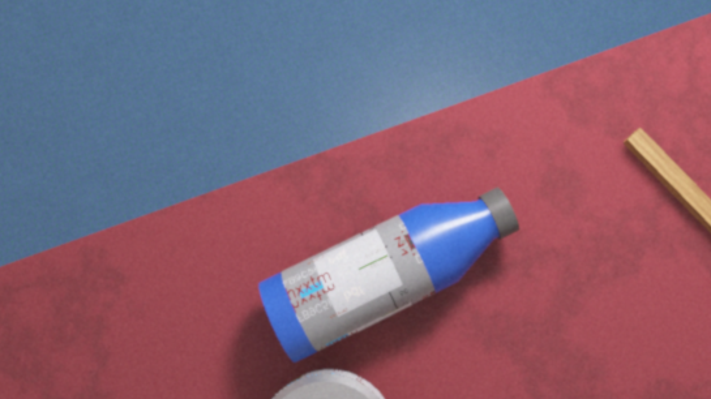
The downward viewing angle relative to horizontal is 83°.
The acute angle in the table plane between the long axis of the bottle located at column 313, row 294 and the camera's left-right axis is 25°.
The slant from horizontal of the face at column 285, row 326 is 11°.
